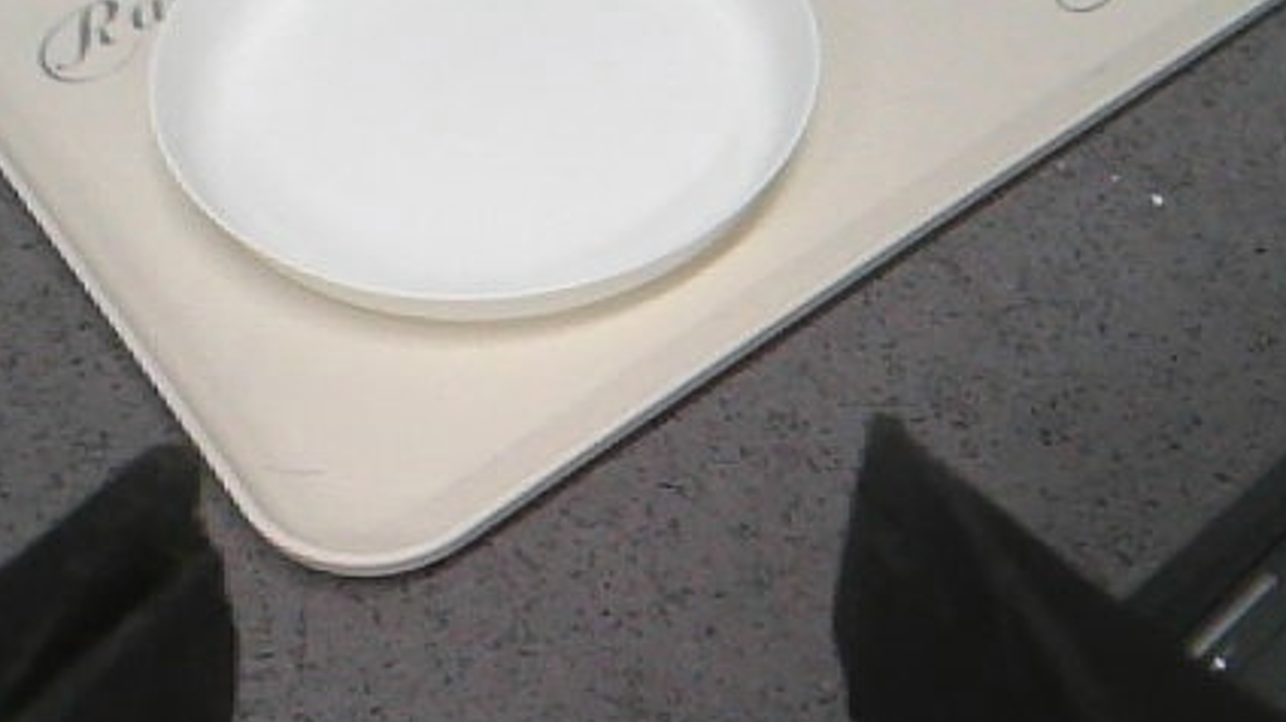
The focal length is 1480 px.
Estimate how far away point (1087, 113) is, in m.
0.397
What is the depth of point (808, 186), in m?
0.396
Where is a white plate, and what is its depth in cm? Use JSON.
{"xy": [474, 83], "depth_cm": 42.4}
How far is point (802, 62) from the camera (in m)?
0.406
